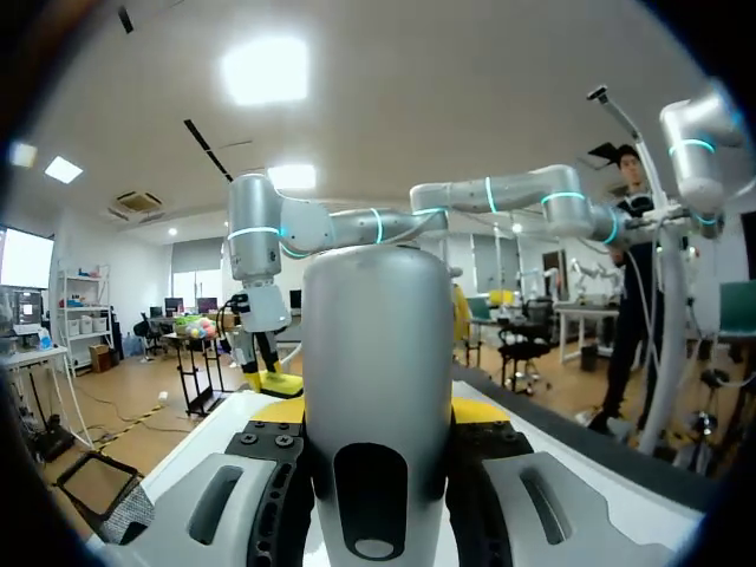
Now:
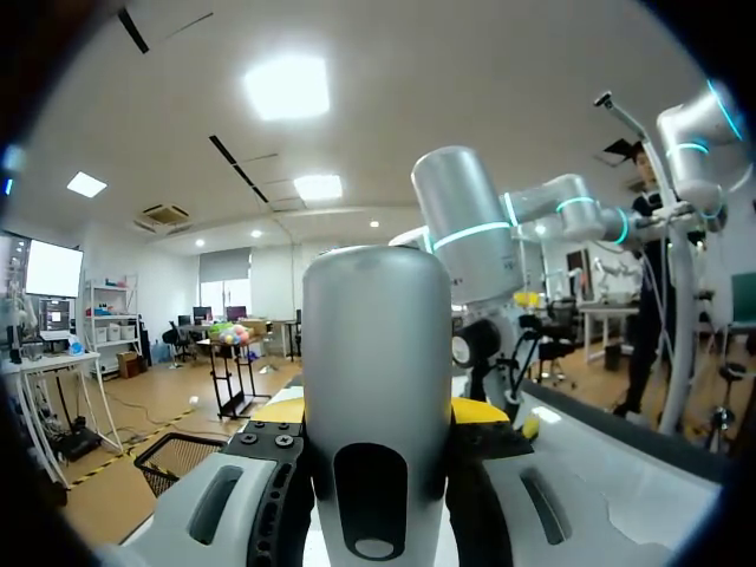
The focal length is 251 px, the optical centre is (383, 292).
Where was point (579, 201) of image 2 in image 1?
[567, 196]
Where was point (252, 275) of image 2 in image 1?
[223, 266]
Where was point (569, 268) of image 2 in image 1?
[545, 268]
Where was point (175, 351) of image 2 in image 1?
[146, 344]
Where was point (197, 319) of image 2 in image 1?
[169, 311]
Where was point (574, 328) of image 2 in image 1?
[550, 328]
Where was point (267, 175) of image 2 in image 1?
[241, 162]
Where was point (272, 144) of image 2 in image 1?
[247, 130]
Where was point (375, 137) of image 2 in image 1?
[352, 127]
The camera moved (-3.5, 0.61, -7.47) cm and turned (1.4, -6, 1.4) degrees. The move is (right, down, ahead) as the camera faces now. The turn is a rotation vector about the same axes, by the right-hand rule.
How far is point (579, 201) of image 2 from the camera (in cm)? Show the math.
Match in image 1: (567, 196)
Lens distortion: too large to triangulate
Depth ≈ 48.0 cm
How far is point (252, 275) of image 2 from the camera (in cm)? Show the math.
Match in image 1: (223, 266)
Lens distortion: too large to triangulate
Depth ≈ 477.3 cm
